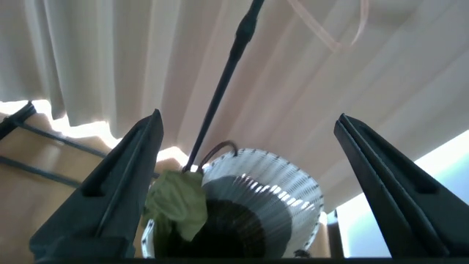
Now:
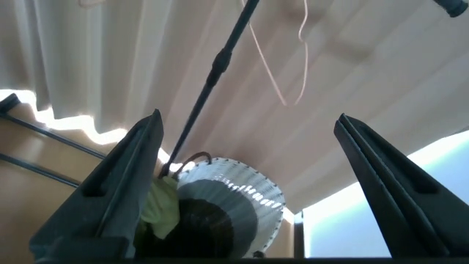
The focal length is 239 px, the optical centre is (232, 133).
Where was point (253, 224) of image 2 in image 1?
[287, 222]
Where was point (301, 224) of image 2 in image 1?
[336, 223]
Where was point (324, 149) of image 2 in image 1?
hidden
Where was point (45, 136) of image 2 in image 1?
[61, 144]
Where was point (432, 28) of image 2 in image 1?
out of view
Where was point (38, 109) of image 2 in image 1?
[54, 118]
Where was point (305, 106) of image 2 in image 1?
[333, 89]
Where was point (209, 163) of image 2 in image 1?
[234, 155]
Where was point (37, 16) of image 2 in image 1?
[48, 16]
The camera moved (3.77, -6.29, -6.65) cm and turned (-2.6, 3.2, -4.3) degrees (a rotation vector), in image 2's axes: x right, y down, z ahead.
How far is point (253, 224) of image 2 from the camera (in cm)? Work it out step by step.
Match in image 1: (287, 222)
Lens distortion: small
With the camera's turn undone = (287, 222) rotated by (2.6, -3.2, 4.3) degrees = (266, 212)
Disparity in x = 266 - 253 = 13 px
Pixels from centre = 266 - 232 = 34 px
Depth = (focal length * move right - pixels from centre * move ahead) / disparity = (239 * 3.77 - 34 * (-6.65)) / 13 = (901.03 - (-226.1)) / 13 = 1127.13 / 13 = 86.7 cm
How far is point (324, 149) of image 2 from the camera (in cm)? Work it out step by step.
Match in image 1: hidden, so can't triangulate
Depth ~ 96.9 cm
